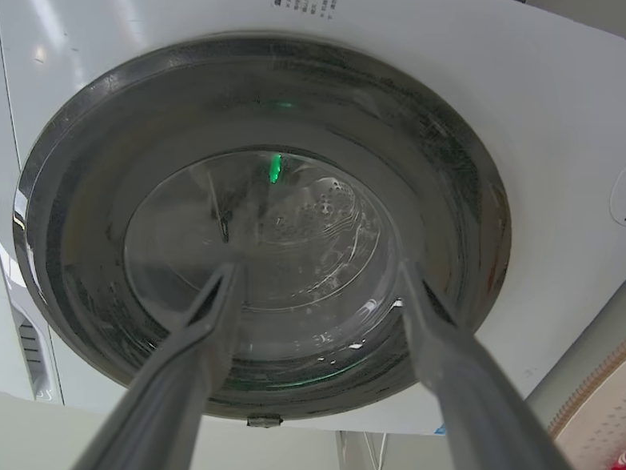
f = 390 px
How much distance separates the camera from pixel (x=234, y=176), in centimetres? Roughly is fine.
It's 42cm away.

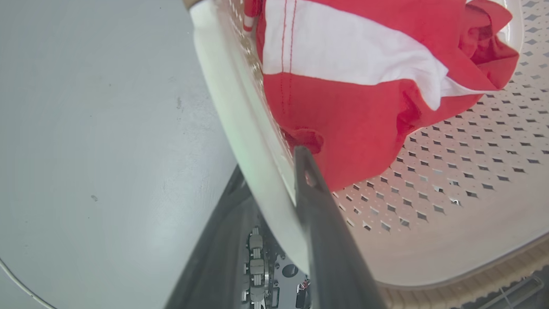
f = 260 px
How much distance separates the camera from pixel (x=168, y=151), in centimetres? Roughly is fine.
It's 44cm away.

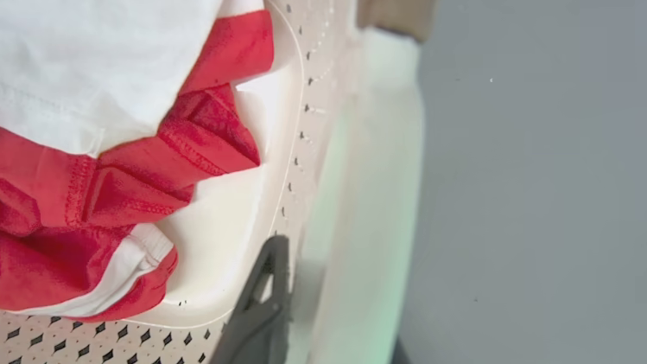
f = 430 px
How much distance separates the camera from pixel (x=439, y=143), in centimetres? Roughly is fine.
It's 44cm away.

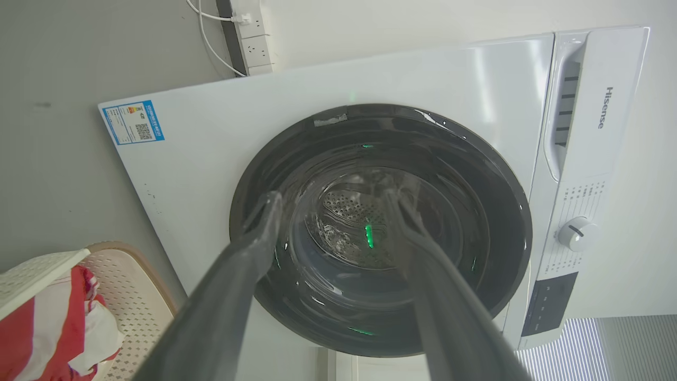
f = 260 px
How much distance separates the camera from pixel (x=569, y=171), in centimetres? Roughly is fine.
It's 38cm away.

